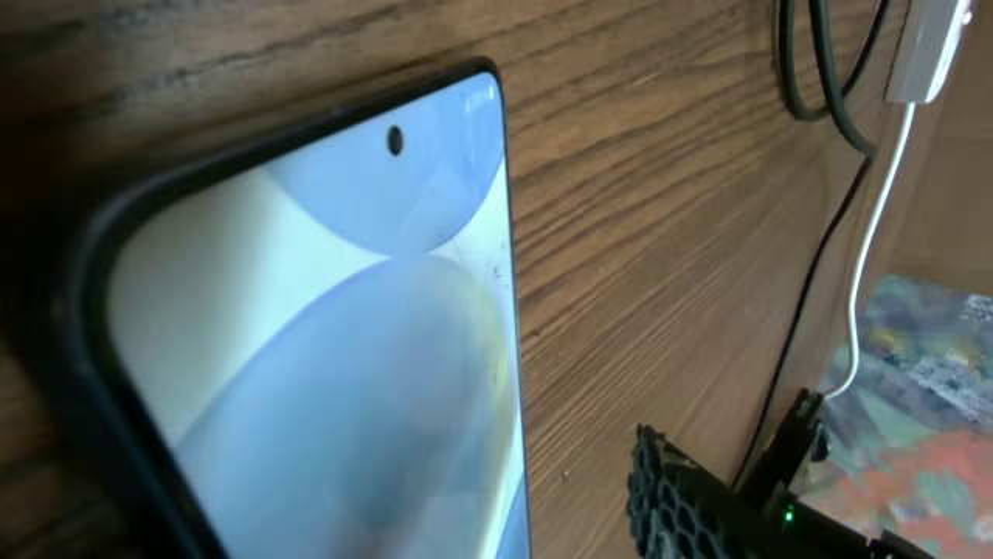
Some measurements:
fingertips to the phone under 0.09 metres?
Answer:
yes
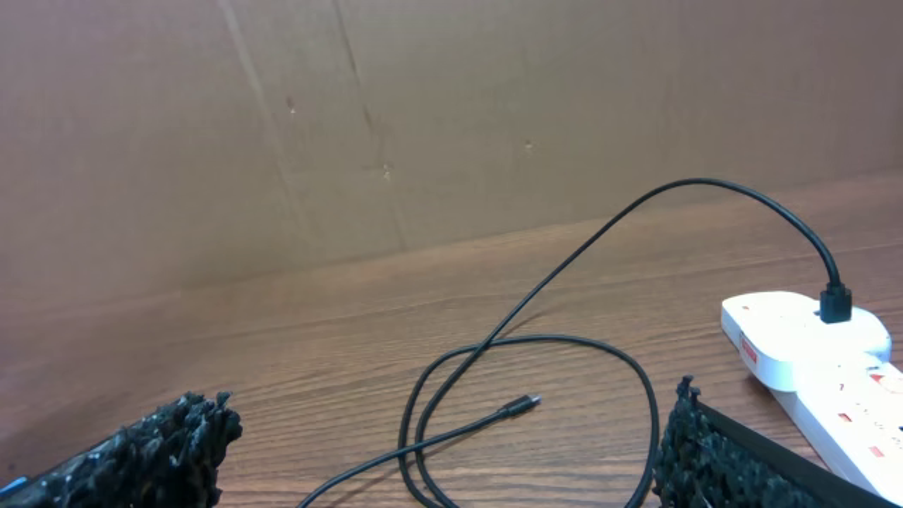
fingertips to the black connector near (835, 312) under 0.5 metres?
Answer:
yes
